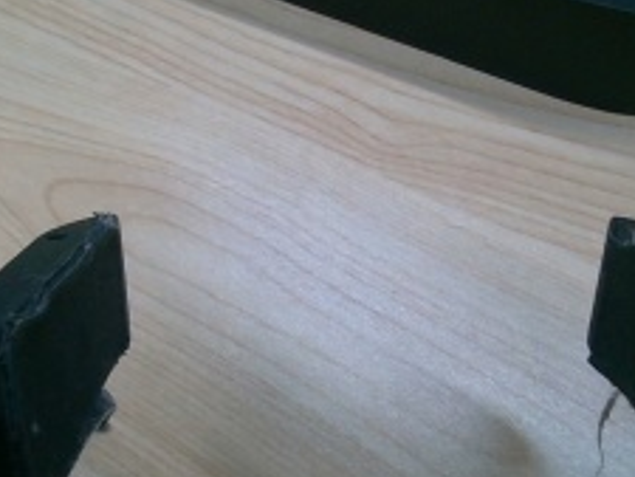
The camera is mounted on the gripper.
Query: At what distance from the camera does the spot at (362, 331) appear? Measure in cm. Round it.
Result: 13cm.
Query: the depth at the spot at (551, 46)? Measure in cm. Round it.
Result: 16cm.
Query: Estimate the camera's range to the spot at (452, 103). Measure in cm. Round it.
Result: 17cm.
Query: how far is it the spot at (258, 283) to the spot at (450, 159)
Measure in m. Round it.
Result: 0.06m.
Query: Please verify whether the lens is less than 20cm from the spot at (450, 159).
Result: Yes.
